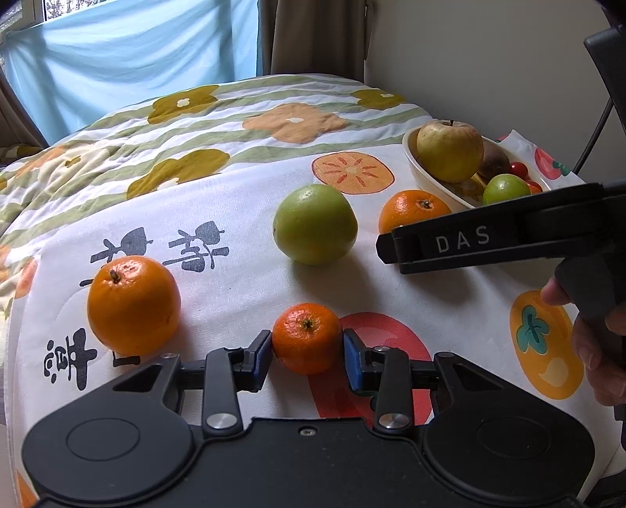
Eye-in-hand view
Q: Which is at less depth: the kiwi at x=496, y=163 or the orange at x=133, y=300? Use a full sentence.
A: Of the kiwi at x=496, y=163 and the orange at x=133, y=300, nearest the camera position is the orange.
Q: How long would a straight line from the kiwi at x=496, y=163 to the orange at x=133, y=300 be? Use a full sentence.
A: Taking depth into account, the kiwi at x=496, y=163 and the orange at x=133, y=300 are 14 in apart.
Q: quick check: the red tomato at x=518, y=168 or the green apple at x=316, y=226 closer to cam? Use a full sentence.
A: Weighing the red tomato at x=518, y=168 against the green apple at x=316, y=226 for camera distance, the nearer is the green apple.
Q: Could you tell me the width of the green apple at x=316, y=226? Tell me briefly.
A: The width of the green apple at x=316, y=226 is 2 in.
